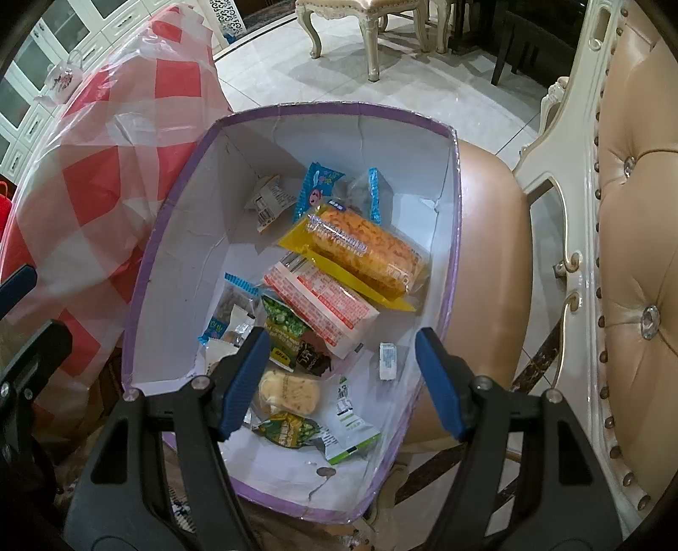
Which lies at a shorter distance from the camera: the red-and-white packet located at (x=326, y=305) or the purple-edged cardboard box located at (x=191, y=254)? Use a full sentence.
Answer: Between the red-and-white packet located at (x=326, y=305) and the purple-edged cardboard box located at (x=191, y=254), the lens is nearest to the red-and-white packet.
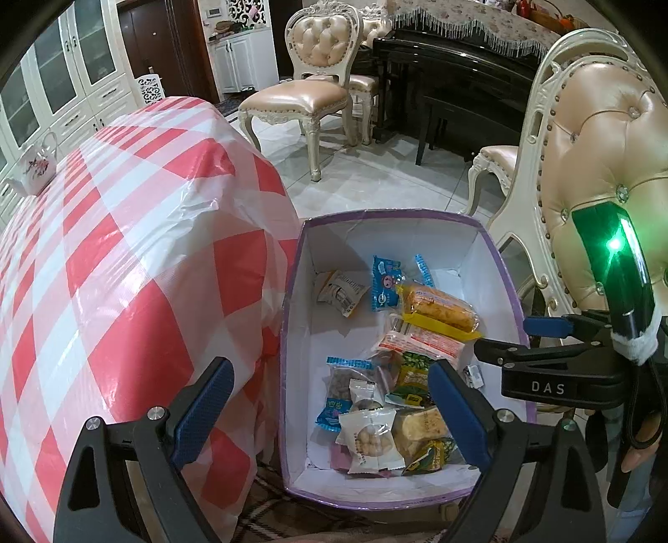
Which lies at a shorter distance from the camera: the spot at pixel (x=411, y=272) or the spot at pixel (x=315, y=421)? Use a full sentence.
Answer: Between the spot at pixel (x=411, y=272) and the spot at pixel (x=315, y=421), the lens is nearest to the spot at pixel (x=315, y=421).
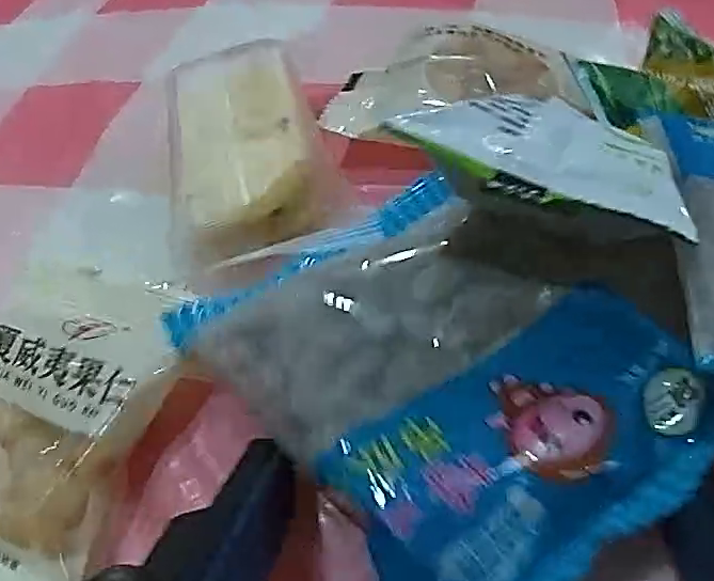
Which lies at a shorter distance from the camera: the white macadamia bag located at (x=29, y=398) or the blue cartoon snack bag located at (x=488, y=454)? Use a full sentence.
Answer: Between the white macadamia bag located at (x=29, y=398) and the blue cartoon snack bag located at (x=488, y=454), the lens is nearest to the blue cartoon snack bag.
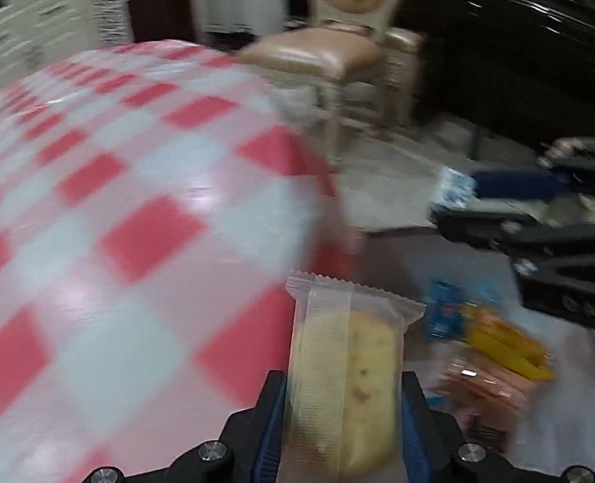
Which lies at a shorter distance from the camera: the spot at pixel (x=212, y=29) or the pale container located at (x=562, y=436)? Use a full sentence.
Answer: Between the spot at pixel (x=212, y=29) and the pale container located at (x=562, y=436), the lens is nearest to the pale container located at (x=562, y=436).
